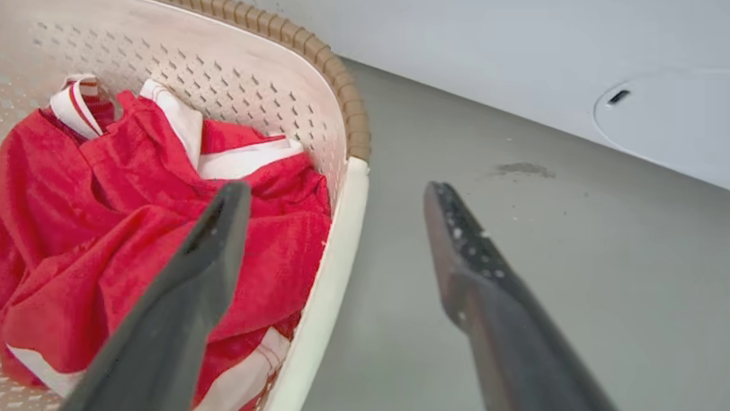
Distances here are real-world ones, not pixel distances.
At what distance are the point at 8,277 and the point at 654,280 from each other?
47.0cm

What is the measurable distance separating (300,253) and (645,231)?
0.285 m

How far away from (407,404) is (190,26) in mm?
294

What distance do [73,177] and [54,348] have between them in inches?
4.60

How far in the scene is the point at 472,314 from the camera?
83 millimetres

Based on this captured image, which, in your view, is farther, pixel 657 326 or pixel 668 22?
pixel 657 326

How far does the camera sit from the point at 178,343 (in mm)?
71

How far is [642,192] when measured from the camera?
15.07 inches

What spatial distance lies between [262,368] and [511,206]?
23.2 centimetres

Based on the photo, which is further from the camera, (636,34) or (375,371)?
(375,371)

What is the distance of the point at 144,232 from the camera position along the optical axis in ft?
0.865

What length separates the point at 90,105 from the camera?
0.316 meters

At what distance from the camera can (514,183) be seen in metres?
0.380

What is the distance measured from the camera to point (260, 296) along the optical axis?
257mm

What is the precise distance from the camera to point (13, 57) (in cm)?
28.9

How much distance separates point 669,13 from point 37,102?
420 millimetres

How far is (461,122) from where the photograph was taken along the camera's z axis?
1.268 feet

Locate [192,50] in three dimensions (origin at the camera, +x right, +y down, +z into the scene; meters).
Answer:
(-0.109, -0.097, 0.263)

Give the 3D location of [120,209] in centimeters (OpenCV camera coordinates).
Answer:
(-16.7, 0.3, 28.9)

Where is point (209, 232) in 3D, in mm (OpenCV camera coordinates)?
(-32, 5, 90)
